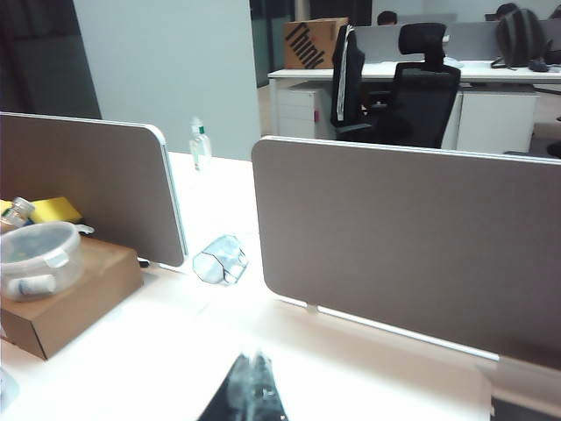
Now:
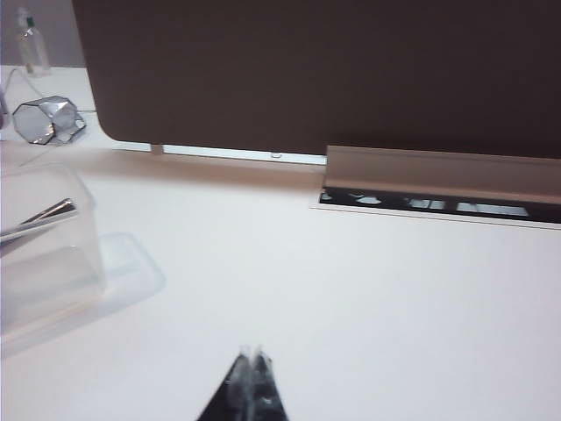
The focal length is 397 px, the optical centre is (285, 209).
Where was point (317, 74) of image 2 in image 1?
[494, 287]
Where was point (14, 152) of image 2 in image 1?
[191, 293]
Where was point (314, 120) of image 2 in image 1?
[484, 325]
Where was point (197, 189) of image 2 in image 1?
[355, 384]
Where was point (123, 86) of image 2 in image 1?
[289, 258]
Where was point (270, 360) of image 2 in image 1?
out of view
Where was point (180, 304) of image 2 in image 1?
out of view
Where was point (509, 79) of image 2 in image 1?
out of view
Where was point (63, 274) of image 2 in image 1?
out of view
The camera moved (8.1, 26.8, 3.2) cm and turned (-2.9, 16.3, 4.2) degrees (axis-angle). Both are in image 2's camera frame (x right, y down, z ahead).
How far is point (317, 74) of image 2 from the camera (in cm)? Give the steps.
Match in image 1: (494, 287)
Lens distortion: small
Corrected for the turn = (494, 287) rotated by (2.9, -16.3, -4.2) degrees = (368, 250)
Parallax in y = 250 - 74 = 176 px
Pixels from centre = 250 - 209 = 41 px
Depth = (focal length * move down - pixels from centre * move ahead) / parallax = (397 * 26.8 - 41 * 3.2) / 176 = (10639.6 - 131.2) / 176 = 10508.4 / 176 = 59.7 cm
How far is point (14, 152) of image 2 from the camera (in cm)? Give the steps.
Match in image 1: (191, 293)
Lens distortion: small
Corrected for the turn = (191, 293) rotated by (2.9, -16.3, -4.2) degrees = (68, 292)
Parallax in y = 292 - 152 = 140 px
Pixels from centre = 292 - 209 = 83 px
Depth = (focal length * move down - pixels from centre * move ahead) / parallax = (397 * 26.8 - 83 * 3.2) / 140 = (10639.6 - 265.6) / 140 = 10374 / 140 = 74.1 cm
